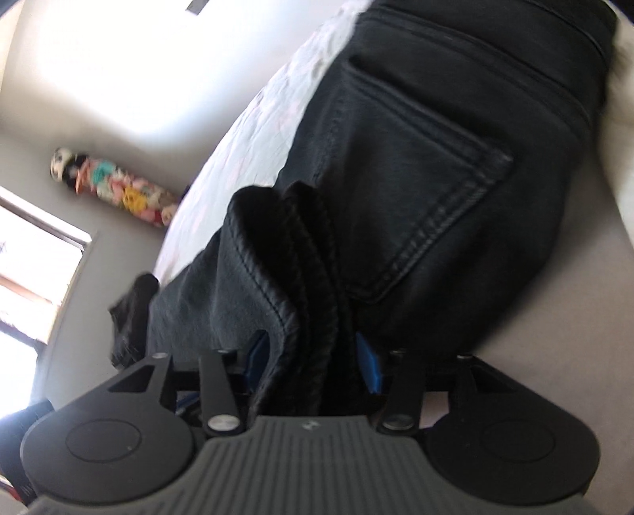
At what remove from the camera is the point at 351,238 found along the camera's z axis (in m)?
0.15

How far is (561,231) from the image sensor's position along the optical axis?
0.10m

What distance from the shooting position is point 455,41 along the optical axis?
89mm

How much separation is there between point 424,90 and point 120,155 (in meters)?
2.33

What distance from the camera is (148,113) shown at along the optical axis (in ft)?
5.13

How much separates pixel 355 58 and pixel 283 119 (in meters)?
0.37

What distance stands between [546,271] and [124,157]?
94.06 inches

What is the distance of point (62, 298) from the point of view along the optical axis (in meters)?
1.36

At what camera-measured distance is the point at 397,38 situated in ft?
0.38

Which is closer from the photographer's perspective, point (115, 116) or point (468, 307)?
point (468, 307)

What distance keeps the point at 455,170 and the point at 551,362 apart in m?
0.09

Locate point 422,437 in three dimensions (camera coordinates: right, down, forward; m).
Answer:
(0.023, 0.036, 0.053)

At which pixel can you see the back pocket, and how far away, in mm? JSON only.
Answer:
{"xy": [416, 190], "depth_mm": 118}

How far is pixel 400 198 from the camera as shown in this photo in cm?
12.7

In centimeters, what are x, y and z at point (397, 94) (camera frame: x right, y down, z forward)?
(3.9, -8.0, 11.7)

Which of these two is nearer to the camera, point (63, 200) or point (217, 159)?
point (217, 159)

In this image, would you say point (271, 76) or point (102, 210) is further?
point (102, 210)

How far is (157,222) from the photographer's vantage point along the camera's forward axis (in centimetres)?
202.1
